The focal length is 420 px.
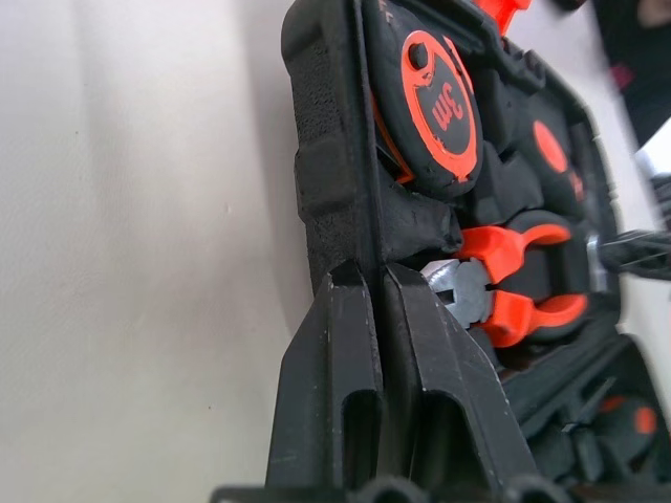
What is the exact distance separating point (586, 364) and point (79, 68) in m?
0.213

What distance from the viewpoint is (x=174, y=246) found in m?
0.106

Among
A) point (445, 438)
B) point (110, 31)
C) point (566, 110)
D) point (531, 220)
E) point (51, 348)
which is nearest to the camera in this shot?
point (445, 438)

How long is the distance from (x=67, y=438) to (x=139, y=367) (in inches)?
0.74

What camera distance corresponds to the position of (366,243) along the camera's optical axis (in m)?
0.094

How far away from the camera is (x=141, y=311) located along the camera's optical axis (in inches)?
3.85

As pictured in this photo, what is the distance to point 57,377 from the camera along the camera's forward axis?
0.279 ft

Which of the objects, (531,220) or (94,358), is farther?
(531,220)

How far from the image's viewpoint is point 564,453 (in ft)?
0.571

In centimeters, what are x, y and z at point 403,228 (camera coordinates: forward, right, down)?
(11.0, 1.7, -0.6)

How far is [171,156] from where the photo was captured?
11.1cm

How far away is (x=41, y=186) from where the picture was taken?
9.0 cm

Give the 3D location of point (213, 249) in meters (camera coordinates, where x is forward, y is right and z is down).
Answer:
(0.112, -0.033, -0.001)

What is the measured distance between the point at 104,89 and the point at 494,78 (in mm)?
142

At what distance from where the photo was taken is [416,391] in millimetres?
61

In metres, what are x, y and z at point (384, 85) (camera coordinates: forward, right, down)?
(0.106, 0.012, -0.043)

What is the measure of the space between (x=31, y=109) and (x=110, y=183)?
0.022 m

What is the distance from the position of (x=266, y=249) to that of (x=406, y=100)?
0.185 feet

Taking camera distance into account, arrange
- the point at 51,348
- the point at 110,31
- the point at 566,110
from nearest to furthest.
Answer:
the point at 51,348, the point at 110,31, the point at 566,110

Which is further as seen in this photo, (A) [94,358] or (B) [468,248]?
(B) [468,248]

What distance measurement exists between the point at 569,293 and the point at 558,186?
0.187 feet

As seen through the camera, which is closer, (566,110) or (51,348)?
(51,348)

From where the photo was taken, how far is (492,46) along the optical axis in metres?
0.163
